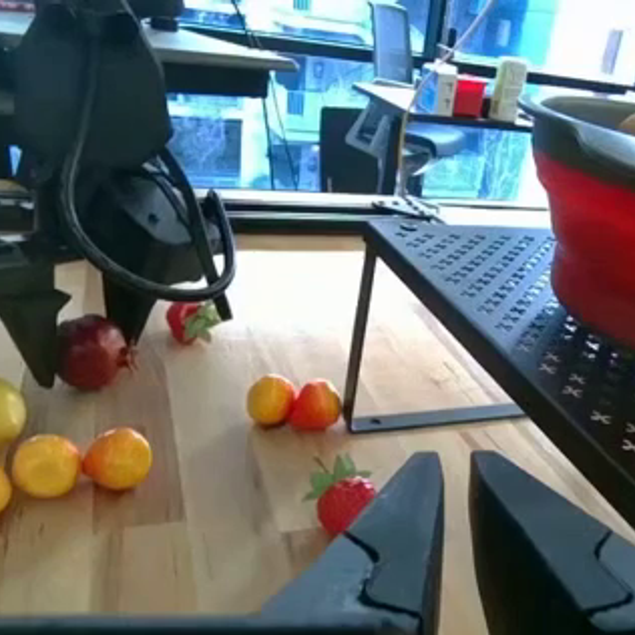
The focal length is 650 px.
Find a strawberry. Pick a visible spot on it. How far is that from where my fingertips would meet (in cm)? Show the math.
Where the fingertips would meet: at (466, 473), depth ≈ 10.9 cm
Strawberry: at (191, 318), depth ≈ 48.7 cm
Ahead = object depth - fingertip depth = 48.7 - 10.9 = 37.8 cm
Right of the fingertips ≈ -16.9 cm
Down from the fingertips ≈ -5.1 cm
Distance = sqrt(ahead^2 + right^2 + down^2) = sqrt(37.8^2 + (-16.9)^2 + (-5.1)^2) = 41.7 cm
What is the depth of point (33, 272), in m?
0.34
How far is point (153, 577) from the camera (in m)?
0.29
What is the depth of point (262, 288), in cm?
60.5
